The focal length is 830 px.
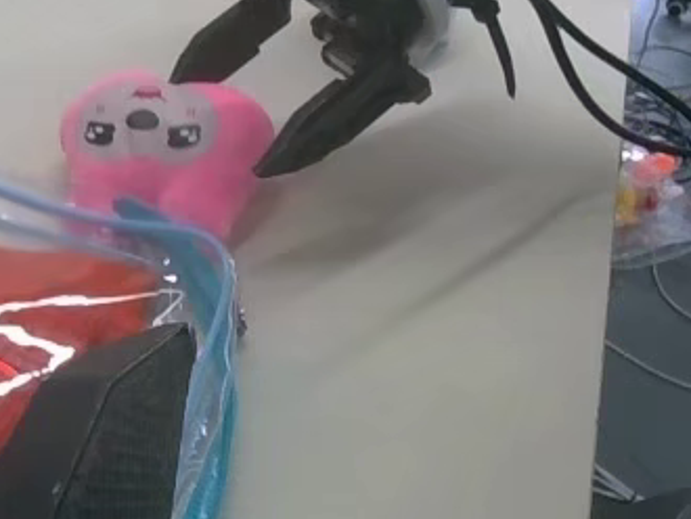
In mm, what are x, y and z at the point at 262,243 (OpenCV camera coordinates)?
(-37, -7, 374)

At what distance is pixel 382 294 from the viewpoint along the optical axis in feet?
1.193

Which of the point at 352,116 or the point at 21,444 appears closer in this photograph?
the point at 21,444

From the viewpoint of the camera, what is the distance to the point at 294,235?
38.1cm

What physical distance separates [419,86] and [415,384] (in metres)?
0.136

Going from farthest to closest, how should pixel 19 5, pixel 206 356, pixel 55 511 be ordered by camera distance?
1. pixel 19 5
2. pixel 206 356
3. pixel 55 511

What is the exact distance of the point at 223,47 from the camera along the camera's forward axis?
0.401m

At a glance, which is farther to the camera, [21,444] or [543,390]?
[543,390]

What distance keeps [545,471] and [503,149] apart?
0.201m

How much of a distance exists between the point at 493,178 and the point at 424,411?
0.158 meters

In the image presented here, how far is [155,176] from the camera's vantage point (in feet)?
1.176

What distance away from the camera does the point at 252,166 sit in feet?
1.238

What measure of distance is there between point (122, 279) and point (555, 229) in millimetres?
214

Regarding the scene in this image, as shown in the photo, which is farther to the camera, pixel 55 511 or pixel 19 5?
pixel 19 5

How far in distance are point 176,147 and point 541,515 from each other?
0.701 feet

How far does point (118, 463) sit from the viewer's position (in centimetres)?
7.3

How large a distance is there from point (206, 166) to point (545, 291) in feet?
0.538

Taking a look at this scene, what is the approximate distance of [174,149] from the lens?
0.362m

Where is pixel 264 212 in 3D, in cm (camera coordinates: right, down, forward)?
(-3.8, -2.2, 38.9)

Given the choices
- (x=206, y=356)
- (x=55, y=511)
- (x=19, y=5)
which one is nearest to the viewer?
(x=55, y=511)

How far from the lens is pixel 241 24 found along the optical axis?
39.8 cm

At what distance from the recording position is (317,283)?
1.186 ft

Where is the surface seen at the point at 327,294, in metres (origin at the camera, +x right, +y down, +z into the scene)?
(-0.008, 0.015, 0.358)
